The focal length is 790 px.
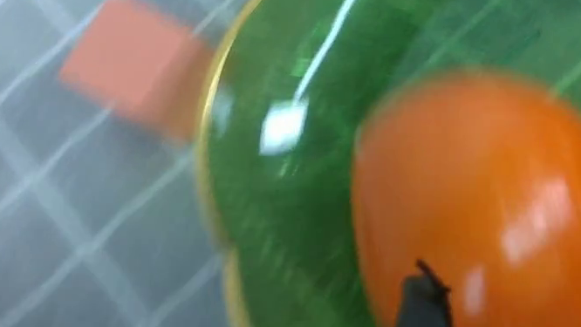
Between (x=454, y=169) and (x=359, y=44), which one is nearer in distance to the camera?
(x=454, y=169)

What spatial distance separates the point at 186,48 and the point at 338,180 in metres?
0.065

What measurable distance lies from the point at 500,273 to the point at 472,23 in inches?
5.92

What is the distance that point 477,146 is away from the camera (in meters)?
0.154

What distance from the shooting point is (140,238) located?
29.4 centimetres

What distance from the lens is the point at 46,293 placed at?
30.0cm

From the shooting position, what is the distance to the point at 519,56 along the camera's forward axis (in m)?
0.260

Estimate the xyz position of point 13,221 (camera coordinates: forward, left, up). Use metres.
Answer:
(0.314, 0.105, -0.022)

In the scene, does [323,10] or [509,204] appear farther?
[323,10]

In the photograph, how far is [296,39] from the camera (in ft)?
0.846

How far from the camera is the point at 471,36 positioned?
27.0 centimetres

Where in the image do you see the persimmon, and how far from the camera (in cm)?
(495,231), 14.4 cm

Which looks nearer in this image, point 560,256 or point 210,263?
point 560,256

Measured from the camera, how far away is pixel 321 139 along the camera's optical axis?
0.259m

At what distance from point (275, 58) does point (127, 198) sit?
0.279ft

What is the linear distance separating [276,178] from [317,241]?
23 mm

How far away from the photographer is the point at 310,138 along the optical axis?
257 mm

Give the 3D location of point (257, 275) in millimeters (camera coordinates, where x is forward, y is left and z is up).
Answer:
(230, 9, -32)
